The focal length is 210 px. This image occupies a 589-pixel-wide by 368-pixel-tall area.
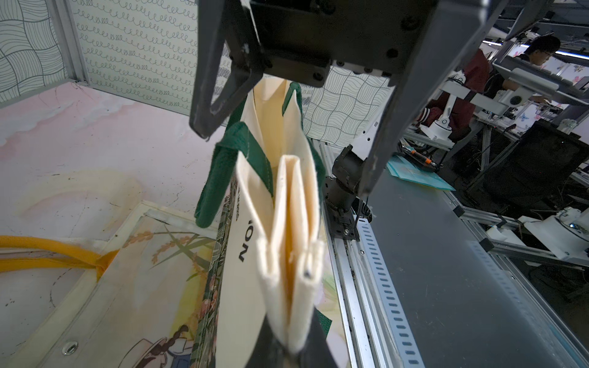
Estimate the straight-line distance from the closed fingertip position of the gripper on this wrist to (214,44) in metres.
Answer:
0.125

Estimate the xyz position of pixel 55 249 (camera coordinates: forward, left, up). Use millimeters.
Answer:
(253, 287, -81)

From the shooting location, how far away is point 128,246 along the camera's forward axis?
11.22 inches

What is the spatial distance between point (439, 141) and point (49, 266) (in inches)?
61.13

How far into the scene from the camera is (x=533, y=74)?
44.3 centimetres

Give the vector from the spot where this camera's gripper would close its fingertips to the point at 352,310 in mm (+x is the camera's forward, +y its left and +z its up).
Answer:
(261, -106, -163)

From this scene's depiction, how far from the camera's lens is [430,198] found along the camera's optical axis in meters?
0.718

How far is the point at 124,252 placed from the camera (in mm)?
279

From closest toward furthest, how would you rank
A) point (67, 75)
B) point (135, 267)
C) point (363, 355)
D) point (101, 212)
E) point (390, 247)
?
point (135, 267)
point (363, 355)
point (101, 212)
point (390, 247)
point (67, 75)

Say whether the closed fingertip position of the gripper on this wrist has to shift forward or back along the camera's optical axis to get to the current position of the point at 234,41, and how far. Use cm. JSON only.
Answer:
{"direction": "forward", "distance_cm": 3.2}

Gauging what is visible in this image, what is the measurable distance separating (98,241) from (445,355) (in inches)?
22.46

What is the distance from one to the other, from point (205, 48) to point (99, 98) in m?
0.646

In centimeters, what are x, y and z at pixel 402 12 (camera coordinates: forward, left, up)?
(9.7, -5.3, 7.3)

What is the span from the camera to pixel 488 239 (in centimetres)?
61.3

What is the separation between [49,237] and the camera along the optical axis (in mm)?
290

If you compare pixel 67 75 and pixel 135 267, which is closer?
pixel 135 267

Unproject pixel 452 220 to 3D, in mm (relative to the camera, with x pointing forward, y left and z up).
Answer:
(659, -515, -126)

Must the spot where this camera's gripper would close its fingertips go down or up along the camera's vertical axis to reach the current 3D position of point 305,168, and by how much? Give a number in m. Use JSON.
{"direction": "up", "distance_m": 0.054}

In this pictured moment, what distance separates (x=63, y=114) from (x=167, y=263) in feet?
1.493

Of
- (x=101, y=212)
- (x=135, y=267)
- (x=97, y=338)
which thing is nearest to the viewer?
(x=97, y=338)

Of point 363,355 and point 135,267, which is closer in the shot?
point 135,267

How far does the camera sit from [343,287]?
1.257 ft

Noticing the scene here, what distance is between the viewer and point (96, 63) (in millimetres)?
607

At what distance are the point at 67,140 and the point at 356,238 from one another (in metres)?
0.637

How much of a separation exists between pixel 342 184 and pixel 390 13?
38.2cm

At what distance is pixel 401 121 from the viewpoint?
89 mm

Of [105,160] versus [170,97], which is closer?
[105,160]
